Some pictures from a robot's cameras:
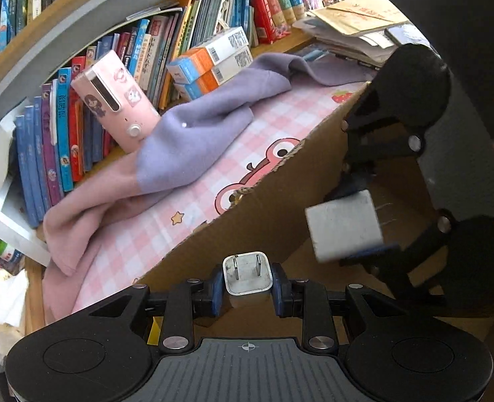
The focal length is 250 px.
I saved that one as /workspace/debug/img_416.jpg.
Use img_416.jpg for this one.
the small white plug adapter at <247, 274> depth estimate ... 133 mm
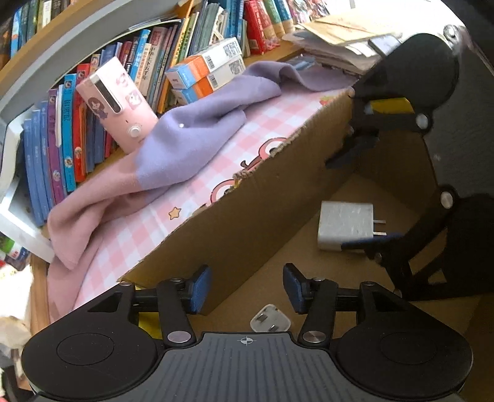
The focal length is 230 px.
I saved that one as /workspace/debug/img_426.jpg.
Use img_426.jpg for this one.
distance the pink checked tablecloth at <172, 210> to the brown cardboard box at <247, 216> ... 179 mm
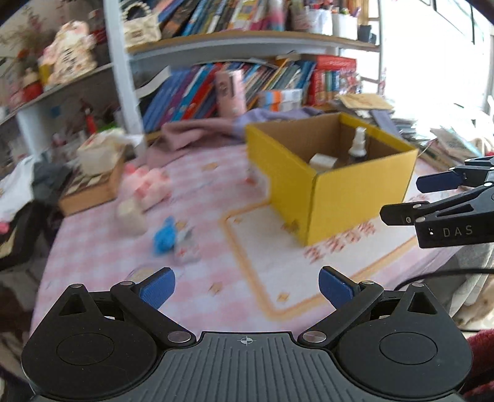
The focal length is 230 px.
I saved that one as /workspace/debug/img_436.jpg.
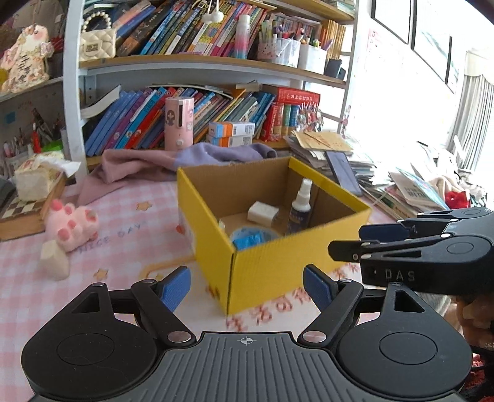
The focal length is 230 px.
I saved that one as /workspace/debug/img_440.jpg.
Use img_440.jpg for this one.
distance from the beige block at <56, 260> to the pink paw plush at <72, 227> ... 66 mm
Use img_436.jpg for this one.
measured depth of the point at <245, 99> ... 714 mm
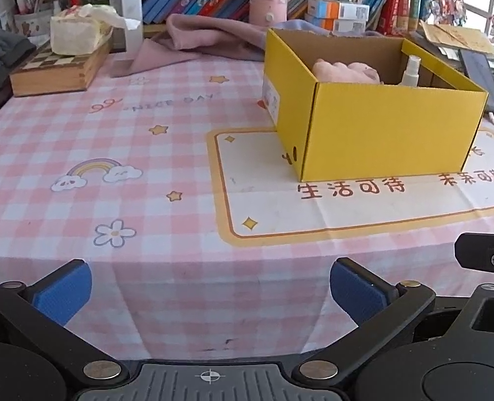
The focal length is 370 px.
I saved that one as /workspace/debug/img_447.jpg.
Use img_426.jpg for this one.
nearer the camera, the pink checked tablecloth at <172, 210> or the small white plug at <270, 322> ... The small white plug
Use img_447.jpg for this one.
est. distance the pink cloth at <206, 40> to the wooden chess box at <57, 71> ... 296 mm
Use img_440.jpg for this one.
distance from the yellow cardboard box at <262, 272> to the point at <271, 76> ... 896 mm
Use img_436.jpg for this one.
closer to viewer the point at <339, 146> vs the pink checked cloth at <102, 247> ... The pink checked cloth at <102, 247>
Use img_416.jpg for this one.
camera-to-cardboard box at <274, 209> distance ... 176 mm
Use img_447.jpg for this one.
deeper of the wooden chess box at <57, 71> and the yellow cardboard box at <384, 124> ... The wooden chess box
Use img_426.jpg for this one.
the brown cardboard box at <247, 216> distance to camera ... 164 mm
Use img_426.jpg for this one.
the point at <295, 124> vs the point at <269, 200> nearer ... The point at <269, 200>
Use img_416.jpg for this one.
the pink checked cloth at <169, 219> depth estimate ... 323 mm
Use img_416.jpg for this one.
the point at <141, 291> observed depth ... 87 mm
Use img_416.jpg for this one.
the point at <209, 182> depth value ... 335 mm
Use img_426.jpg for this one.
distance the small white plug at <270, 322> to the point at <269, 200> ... 94 mm
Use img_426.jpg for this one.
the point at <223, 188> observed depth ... 303 mm
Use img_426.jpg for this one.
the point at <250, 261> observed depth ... 204 mm
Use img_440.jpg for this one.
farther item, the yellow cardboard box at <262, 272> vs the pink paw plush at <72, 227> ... The pink paw plush
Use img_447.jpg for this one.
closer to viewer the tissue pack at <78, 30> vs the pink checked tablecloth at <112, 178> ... The pink checked tablecloth
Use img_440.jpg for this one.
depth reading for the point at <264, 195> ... 487 mm
